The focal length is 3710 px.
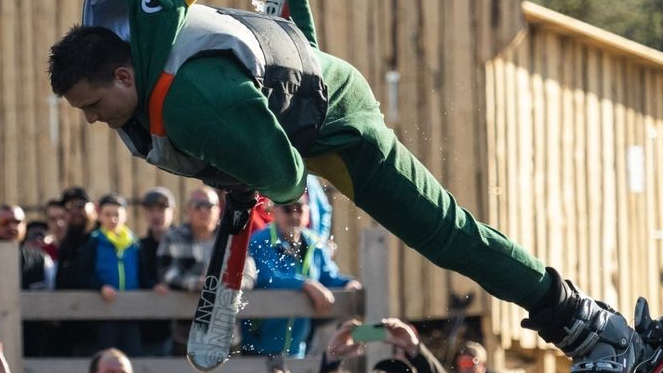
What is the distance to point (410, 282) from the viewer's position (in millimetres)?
31281

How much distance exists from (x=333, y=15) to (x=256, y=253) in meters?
11.0

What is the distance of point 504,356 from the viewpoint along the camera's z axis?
32060 millimetres

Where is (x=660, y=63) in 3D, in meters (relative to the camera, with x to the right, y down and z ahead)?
(3.05, -1.14, 34.46)

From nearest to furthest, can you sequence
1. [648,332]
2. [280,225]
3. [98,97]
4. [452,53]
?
[98,97]
[648,332]
[280,225]
[452,53]

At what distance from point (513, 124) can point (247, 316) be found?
11987 mm

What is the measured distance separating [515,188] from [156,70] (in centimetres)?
2042

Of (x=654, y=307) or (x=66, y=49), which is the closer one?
(x=66, y=49)

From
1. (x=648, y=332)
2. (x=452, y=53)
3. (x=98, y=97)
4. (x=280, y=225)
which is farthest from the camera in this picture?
(x=452, y=53)

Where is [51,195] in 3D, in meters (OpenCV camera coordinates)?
(-2.60, 0.08, 34.46)

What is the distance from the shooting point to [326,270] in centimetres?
2069

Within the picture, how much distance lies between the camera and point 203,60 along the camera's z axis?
1125cm

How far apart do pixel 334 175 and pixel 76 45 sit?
4.51 ft

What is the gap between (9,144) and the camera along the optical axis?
3505cm

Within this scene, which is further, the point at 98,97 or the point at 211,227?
the point at 211,227

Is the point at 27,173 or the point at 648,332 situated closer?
the point at 648,332

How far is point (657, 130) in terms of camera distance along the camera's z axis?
115 ft

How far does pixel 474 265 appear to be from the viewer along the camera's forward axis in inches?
497

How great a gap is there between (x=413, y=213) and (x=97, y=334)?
28.0 feet

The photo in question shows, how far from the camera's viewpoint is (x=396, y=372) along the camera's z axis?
677 inches

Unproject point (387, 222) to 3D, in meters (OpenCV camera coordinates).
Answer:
(0.19, 0.12, 12.40)

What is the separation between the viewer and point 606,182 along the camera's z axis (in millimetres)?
33514

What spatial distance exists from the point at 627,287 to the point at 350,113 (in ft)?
70.0
